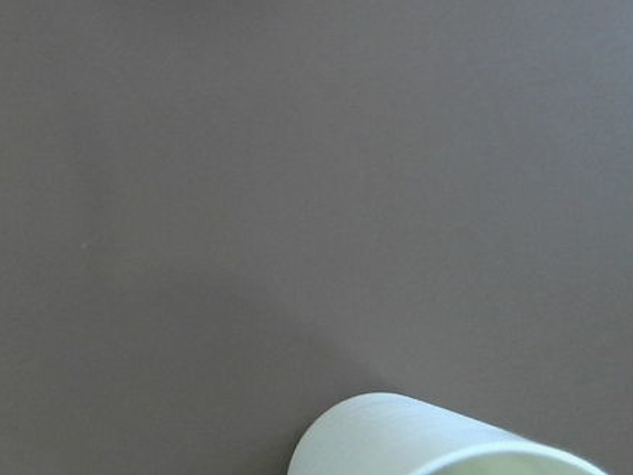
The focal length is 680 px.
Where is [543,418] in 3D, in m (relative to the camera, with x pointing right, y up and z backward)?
(0.073, -0.058, -0.224)

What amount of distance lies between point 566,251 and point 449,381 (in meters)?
0.06

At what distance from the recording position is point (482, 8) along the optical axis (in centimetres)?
21.6

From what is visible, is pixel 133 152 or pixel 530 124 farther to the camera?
pixel 530 124

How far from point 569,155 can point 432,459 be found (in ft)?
0.37

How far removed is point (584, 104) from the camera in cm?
22.4

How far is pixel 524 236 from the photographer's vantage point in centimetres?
22.1

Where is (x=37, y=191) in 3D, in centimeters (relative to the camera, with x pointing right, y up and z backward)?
(-8.0, 1.3, -19.1)

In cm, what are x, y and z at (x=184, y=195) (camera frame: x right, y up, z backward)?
(-3.9, 1.2, -19.9)

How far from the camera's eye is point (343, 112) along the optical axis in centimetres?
20.8

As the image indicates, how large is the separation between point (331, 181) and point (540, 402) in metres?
0.10

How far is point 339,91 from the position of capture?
208 millimetres

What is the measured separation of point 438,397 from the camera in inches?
8.54

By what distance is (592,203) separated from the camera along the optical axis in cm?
22.5

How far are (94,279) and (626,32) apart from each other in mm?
188

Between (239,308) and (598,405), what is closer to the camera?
(239,308)

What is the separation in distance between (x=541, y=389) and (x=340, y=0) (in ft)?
0.46

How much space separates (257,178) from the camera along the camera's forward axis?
20.3cm

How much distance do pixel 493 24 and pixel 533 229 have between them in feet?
0.22

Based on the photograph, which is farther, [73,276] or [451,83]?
[451,83]

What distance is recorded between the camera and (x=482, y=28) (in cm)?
21.6
